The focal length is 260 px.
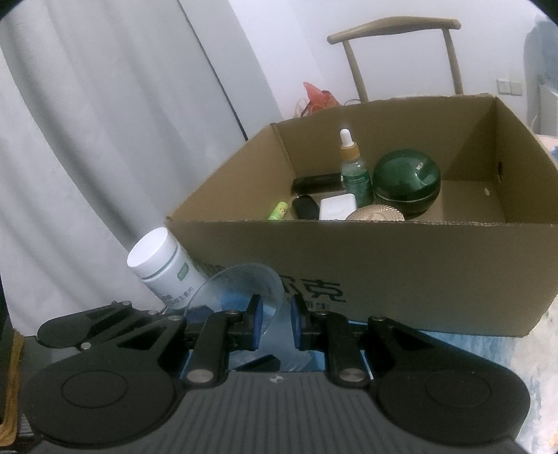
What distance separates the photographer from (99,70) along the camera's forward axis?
0.713 m

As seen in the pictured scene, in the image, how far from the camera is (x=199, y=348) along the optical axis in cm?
6.8

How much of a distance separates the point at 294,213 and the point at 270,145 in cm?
9.9

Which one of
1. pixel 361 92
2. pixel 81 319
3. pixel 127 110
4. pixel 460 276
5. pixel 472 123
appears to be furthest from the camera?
pixel 127 110

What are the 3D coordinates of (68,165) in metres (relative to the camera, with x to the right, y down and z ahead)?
(-0.767, -0.266, 0.700)

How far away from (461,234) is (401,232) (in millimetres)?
31

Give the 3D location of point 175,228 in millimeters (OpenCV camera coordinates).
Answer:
(-92, -8, 223)

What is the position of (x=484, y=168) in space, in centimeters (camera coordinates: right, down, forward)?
(25.2, -8.5, 23.5)

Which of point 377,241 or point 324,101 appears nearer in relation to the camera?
point 377,241

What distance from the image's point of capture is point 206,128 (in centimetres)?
120.4

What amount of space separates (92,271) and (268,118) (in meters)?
1.066

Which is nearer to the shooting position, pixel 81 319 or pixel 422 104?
pixel 81 319

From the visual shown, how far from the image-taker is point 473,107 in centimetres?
19.8

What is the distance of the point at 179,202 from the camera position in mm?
1178

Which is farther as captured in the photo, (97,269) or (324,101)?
(324,101)

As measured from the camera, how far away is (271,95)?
1099mm

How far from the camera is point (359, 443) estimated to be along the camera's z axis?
0.036 meters

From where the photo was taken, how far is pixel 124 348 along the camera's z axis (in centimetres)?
6.1

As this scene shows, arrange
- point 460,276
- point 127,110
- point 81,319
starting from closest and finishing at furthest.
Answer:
point 460,276
point 81,319
point 127,110

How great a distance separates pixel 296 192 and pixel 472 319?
294 millimetres

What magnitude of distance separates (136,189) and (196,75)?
0.670 metres

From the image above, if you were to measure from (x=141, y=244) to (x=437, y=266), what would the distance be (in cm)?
24.0

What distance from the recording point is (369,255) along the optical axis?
141 millimetres
